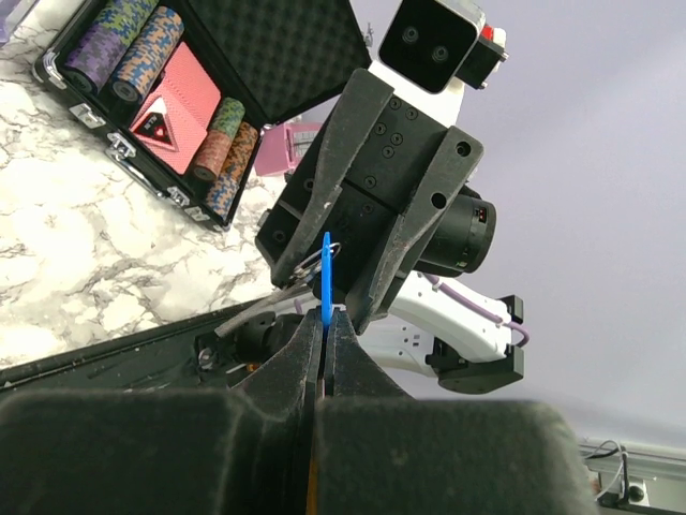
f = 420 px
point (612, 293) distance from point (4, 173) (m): 0.86
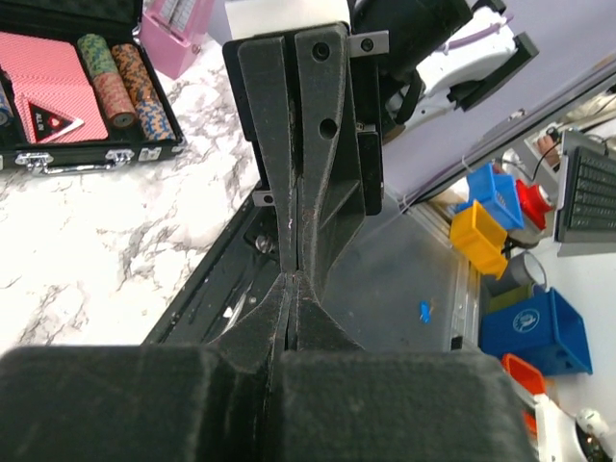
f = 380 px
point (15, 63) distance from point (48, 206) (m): 0.19
